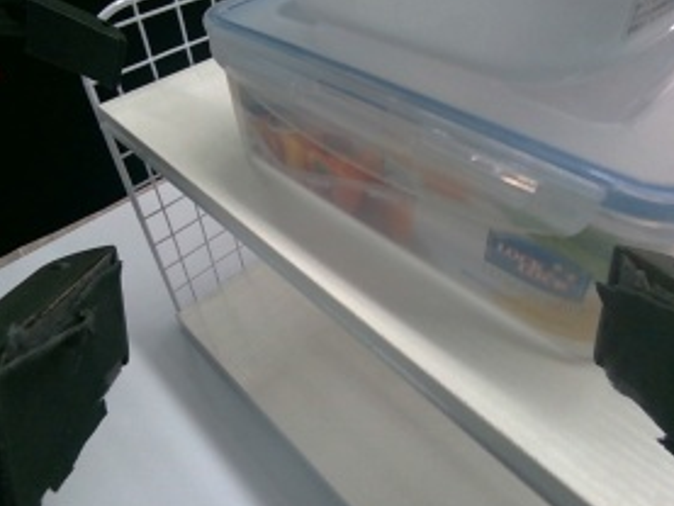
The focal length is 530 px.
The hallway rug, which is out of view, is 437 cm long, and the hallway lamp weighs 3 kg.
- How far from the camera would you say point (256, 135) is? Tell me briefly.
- 22.9cm, roughly.
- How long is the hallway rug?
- 437 cm
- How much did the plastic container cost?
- I can't tell its price from the photo.
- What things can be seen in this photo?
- A clear plastic container with something translucent on top of it, a white shelf, white wire mesh and dark gripper fingers.
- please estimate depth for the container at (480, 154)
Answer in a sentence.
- The camera is 13.5cm from the container at (480, 154).
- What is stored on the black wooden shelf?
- The shelf is white, not black, and a plastic container sits on it.
